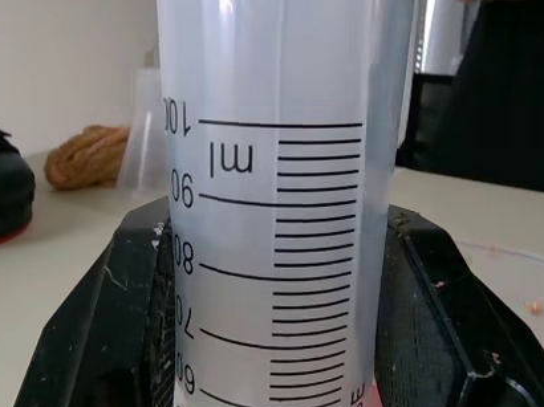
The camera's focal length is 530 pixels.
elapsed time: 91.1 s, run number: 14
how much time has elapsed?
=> 91.1 seconds have elapsed.
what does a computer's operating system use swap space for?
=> it uses swap space to hold memory pages on disk when ram runs low.
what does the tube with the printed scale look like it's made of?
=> it looks like it's made of translucent plastic.
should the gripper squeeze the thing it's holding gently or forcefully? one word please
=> gently
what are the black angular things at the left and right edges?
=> the gripper's fingers
Camera distance of the syringe located at (276,184)? I need it in centimeters.
=> 6.9
